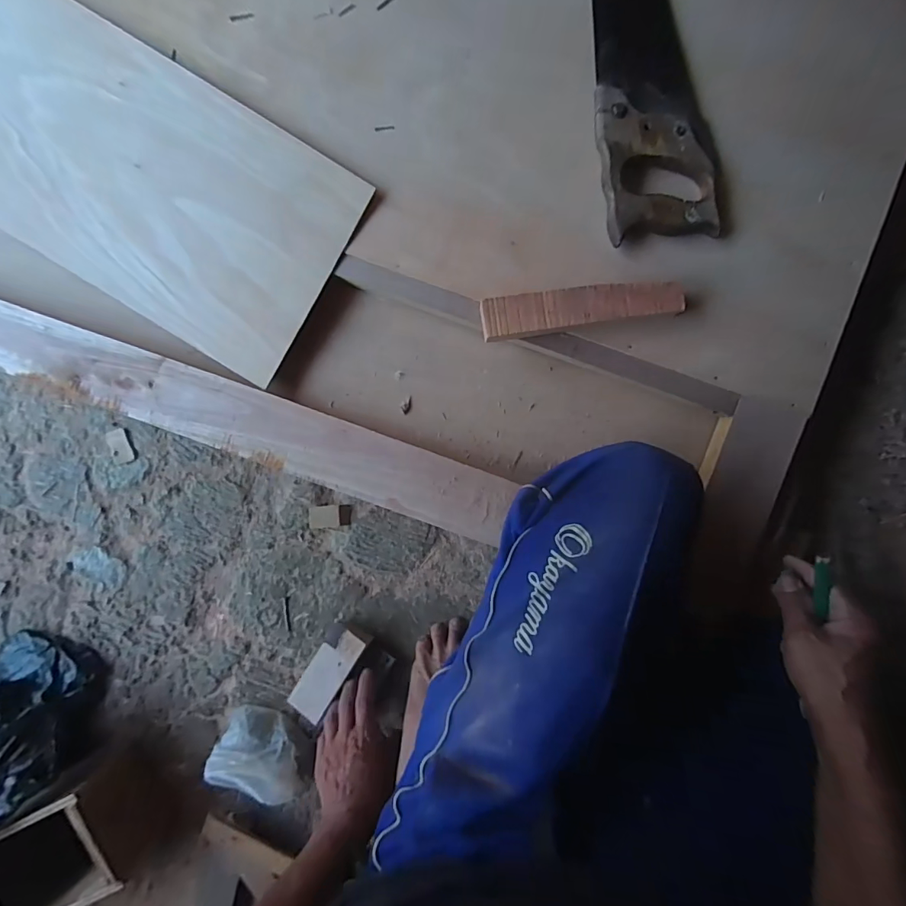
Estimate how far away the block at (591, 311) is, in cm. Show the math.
Endpoints: (481, 321), (683, 294)
Actual span ≈ 21.9 cm
Apparent span = √((683 - 481)² + (321 - 294)²) = 204 px
Focal length ≈ 470 px
Distance = focal length × actual span / apparent span = 470 × 21.9 / 204 = 50.5 cm
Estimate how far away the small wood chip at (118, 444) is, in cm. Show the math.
Endpoints: (113, 429), (129, 463)
Actual span ≈ 5.2 cm
Apparent span = √((129 - 113)² + (463 - 429)²) = 38 px
Distance = focal length × actual span / apparent span = 470 × 5.2 / 38 = 64.3 cm
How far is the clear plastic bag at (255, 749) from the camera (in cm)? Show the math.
Endpoints: (210, 752), (305, 787)
Actual span ≈ 13.4 cm
Apparent span = √((305 - 210)² + (787 - 752)²) = 101 px
Distance = focal length × actual span / apparent span = 470 × 13.4 / 101 = 62.4 cm
